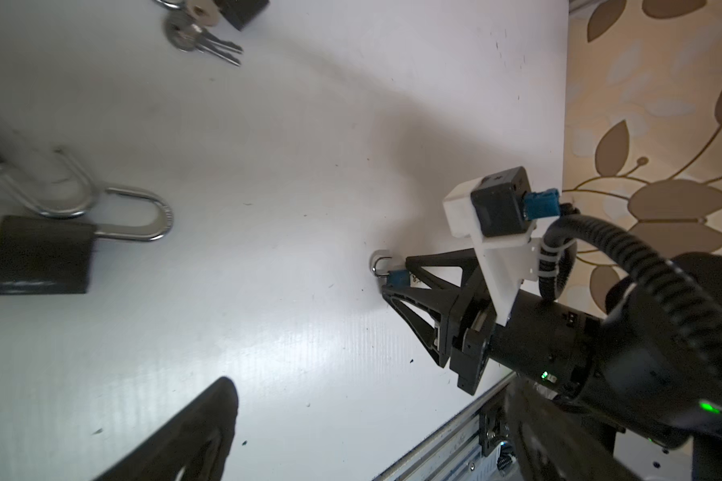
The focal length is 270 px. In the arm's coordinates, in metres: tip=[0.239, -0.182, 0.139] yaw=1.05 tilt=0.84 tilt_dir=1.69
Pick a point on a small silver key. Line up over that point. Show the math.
Small silver key: at (186, 34)
Going straight down, the gripper lands at: (250, 319)
Gap right in the picture ≈ -0.036 m
Gap up in the picture ≈ 0.165 m
Picture right, in the arm's axes = (cos(yaw), sin(yaw)) = (cos(1.05), sin(1.05)) = (0.498, 0.867)
Picture up, in the arm's axes = (-sin(yaw), cos(yaw)) = (-0.867, 0.498)
Move = gap right × picture right + gap up × picture up = -0.036 × (0.498, 0.867) + 0.165 × (-0.867, 0.498) = (-0.161, 0.051) m
Goal = tip + move = (0.239, -0.182) + (-0.161, 0.051) = (0.078, -0.131) m
Distance to move = √((-0.161)² + 0.051²) = 0.169 m
Already lined up (within 0.02 m)? 0.169 ≥ 0.02, so no
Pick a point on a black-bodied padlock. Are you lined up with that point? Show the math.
Black-bodied padlock: at (57, 245)
Going straight down, the gripper lands at: (250, 319)
Gap right in the picture ≈ -0.086 m
Gap up in the picture ≈ 0.050 m
Picture right, in the arm's axes = (cos(yaw), sin(yaw)) = (cos(1.05), sin(1.05)) = (0.498, 0.867)
Picture up, in the arm's axes = (-sin(yaw), cos(yaw)) = (-0.867, 0.498)
Move = gap right × picture right + gap up × picture up = -0.086 × (0.498, 0.867) + 0.050 × (-0.867, 0.498) = (-0.086, -0.050) m
Goal = tip + move = (0.239, -0.182) + (-0.086, -0.050) = (0.153, -0.232) m
Distance to move = √((-0.086)² + (-0.050)²) = 0.099 m
Lined up (within 0.02 m)? 0.099 ≥ 0.02, so no
